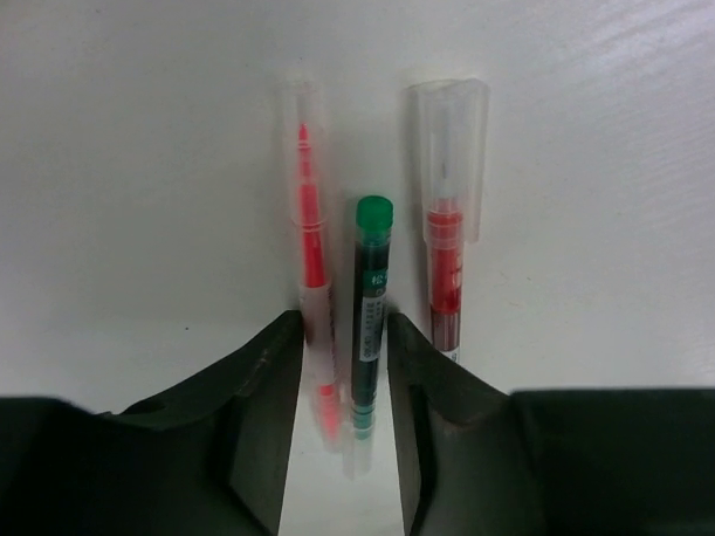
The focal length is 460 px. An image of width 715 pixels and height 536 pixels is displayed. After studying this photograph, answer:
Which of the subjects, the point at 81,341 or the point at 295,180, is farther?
the point at 81,341

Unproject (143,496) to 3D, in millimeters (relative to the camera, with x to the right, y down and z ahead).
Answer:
(-25, 27, 53)

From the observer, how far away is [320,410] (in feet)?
0.60

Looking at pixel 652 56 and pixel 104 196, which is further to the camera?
pixel 104 196

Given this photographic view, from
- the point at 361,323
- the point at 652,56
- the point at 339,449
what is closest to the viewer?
the point at 652,56

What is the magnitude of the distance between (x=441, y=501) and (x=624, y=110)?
0.09m

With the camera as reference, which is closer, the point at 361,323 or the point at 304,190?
the point at 304,190

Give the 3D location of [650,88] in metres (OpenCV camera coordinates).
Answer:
(0.065, -0.040, 0.100)

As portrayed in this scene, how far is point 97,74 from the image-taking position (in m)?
0.10

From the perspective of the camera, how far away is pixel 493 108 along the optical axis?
0.10m

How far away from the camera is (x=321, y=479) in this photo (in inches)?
9.15

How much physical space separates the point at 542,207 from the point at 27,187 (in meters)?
0.14

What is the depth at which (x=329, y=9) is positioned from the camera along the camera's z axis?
0.09 metres

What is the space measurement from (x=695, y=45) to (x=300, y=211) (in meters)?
0.10

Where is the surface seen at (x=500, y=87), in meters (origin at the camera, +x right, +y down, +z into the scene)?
(0.032, -0.040, 0.100)

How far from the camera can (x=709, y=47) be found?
94 mm

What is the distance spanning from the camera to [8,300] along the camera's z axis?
14.9cm

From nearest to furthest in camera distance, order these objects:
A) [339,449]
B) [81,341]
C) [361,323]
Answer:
[361,323] < [81,341] < [339,449]

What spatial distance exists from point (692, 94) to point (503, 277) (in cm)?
6.4

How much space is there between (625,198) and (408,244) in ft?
0.19

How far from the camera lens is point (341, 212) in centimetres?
12.3

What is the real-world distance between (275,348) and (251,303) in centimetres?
4.0

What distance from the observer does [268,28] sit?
0.09 meters
